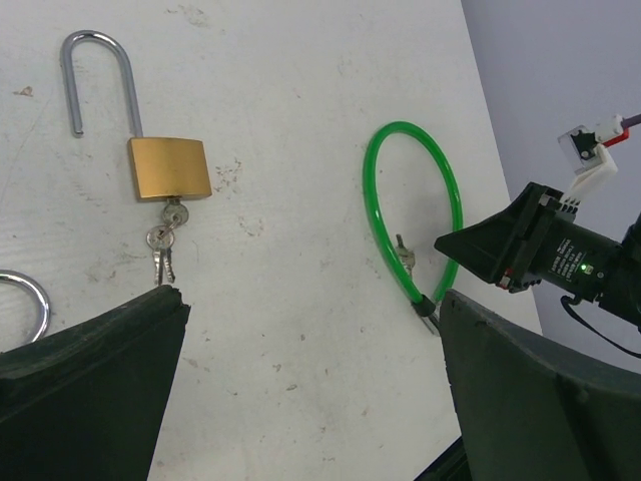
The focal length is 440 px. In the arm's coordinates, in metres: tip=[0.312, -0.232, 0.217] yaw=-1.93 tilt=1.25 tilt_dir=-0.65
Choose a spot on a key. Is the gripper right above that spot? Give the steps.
Key: pixel (161, 235)
Where the gripper would land: (119, 324)
Offset right in the picture ≈ 0.020 m
Offset up in the picture ≈ 0.066 m
Picture right, in the arm's axes = (cos(yaw), sin(yaw)) = (cos(-1.93), sin(-1.93)) = (-0.352, -0.936)
Picture up, in the arm's axes = (-sin(yaw), cos(yaw)) = (0.936, -0.352)
Move = offset right * picture right + offset up * picture up = 0.020 * (-0.352, -0.936) + 0.066 * (0.936, -0.352) = (0.055, -0.042) m
Target = tip + move = (0.312, -0.232) + (0.055, -0.042) = (0.367, -0.274) m
Length of the move = sqrt(0.055^2 + (-0.042)^2) = 0.069 m
Lined up (within 0.02 m)? 0.069 >= 0.02, so no
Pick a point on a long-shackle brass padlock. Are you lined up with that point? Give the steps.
Long-shackle brass padlock: pixel (167, 159)
Where the gripper would land: (119, 324)
Offset right in the picture ≈ 0.013 m
Offset up in the picture ≈ 0.121 m
Picture right, in the arm's axes = (cos(yaw), sin(yaw)) = (cos(-1.93), sin(-1.93)) = (-0.352, -0.936)
Picture up, in the arm's axes = (-sin(yaw), cos(yaw)) = (0.936, -0.352)
Move = offset right * picture right + offset up * picture up = 0.013 * (-0.352, -0.936) + 0.121 * (0.936, -0.352) = (0.109, -0.055) m
Target = tip + move = (0.312, -0.232) + (0.109, -0.055) = (0.421, -0.287) m
Length of the move = sqrt(0.109^2 + (-0.055)^2) = 0.122 m
Lined up (within 0.02 m)? 0.122 >= 0.02, so no
